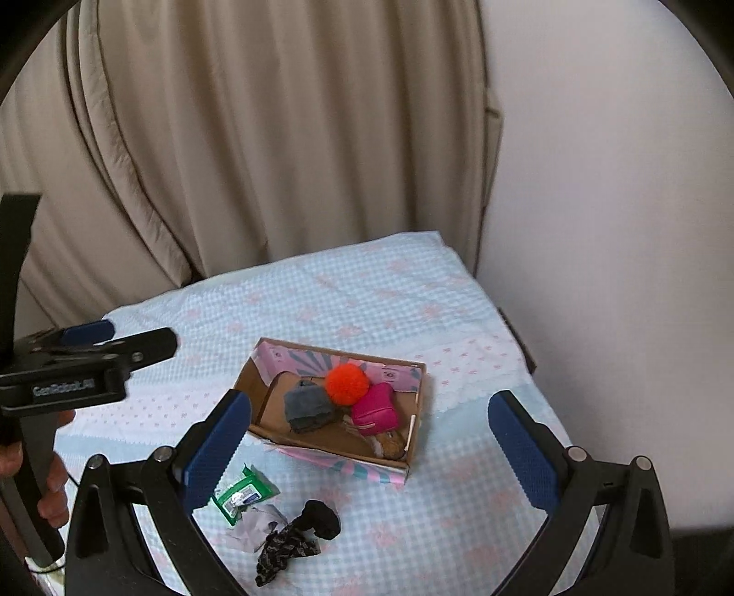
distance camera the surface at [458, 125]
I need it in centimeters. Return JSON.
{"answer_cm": 66.0}
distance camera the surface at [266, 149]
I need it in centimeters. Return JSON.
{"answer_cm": 64.6}
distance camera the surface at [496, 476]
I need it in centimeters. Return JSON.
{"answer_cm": 36.6}
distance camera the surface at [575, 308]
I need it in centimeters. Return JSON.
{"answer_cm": 49.0}
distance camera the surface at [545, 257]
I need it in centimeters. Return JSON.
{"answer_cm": 56.6}
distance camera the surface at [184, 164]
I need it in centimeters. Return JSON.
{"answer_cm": 57.1}
